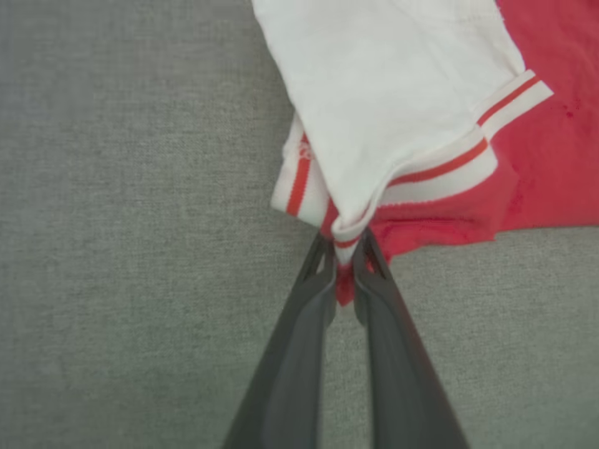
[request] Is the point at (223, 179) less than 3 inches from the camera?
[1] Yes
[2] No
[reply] 2
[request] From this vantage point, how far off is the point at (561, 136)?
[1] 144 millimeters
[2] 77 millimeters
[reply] 1
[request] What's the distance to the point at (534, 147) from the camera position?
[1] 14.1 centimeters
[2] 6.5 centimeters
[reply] 1
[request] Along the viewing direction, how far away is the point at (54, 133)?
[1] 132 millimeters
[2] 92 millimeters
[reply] 1
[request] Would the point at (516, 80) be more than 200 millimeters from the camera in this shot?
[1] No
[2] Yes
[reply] 1
